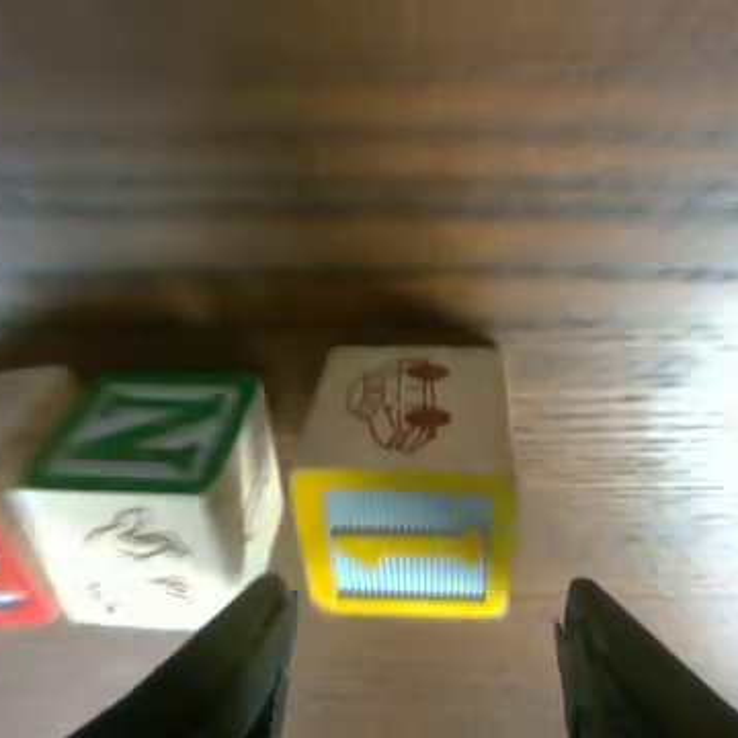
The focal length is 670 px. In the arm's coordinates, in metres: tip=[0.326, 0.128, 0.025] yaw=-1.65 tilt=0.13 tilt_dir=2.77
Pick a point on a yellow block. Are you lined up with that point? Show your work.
Yellow block: pixel (398, 482)
Where the gripper would land: (421, 598)
Offset right in the image: about -0.004 m
Offset up in the image: about 0.022 m
Image right, in the arm's axes = (cos(yaw), sin(yaw)) = (cos(-1.65), sin(-1.65)) = (-0.079, -0.997)
Image up, in the arm's axes = (-sin(yaw), cos(yaw)) = (0.997, -0.079)
Move = offset right * image right + offset up * image up = -0.004 * (-0.079, -0.997) + 0.022 * (0.997, -0.079) = (0.022, 0.002) m
New position = tip + move = (0.326, 0.128) + (0.022, 0.002) = (0.348, 0.130) m
Length of the move = sqrt(0.022^2 + 0.002^2) = 0.022 m
Lined up (within 0.02 m)? 0.022 >= 0.02, so no
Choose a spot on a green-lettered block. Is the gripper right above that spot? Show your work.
Green-lettered block: pixel (165, 493)
Where the gripper would land: (421, 598)
Offset right in the image: about -0.035 m
Offset up in the image: about 0.017 m
Image right, in the arm's axes = (cos(yaw), sin(yaw)) = (cos(-1.65), sin(-1.65)) = (-0.079, -0.997)
Image up, in the arm's axes = (-sin(yaw), cos(yaw)) = (0.997, -0.079)
Move = offset right * image right + offset up * image up = -0.035 * (-0.079, -0.997) + 0.017 * (0.997, -0.079) = (0.020, 0.034) m
New position = tip + move = (0.326, 0.128) + (0.020, 0.034) = (0.346, 0.162) m
Length of the move = sqrt(0.020^2 + 0.034^2) = 0.039 m
Lined up (within 0.02 m)? 0.039 >= 0.02, so no
